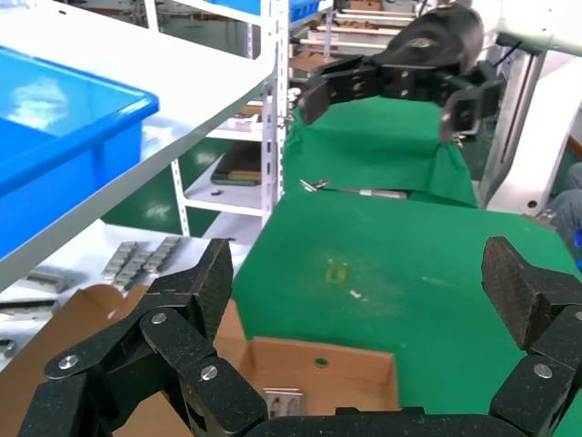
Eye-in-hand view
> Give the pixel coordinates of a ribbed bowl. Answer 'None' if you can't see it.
None
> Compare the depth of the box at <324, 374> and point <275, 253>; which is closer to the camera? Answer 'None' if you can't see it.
The box at <324, 374>.
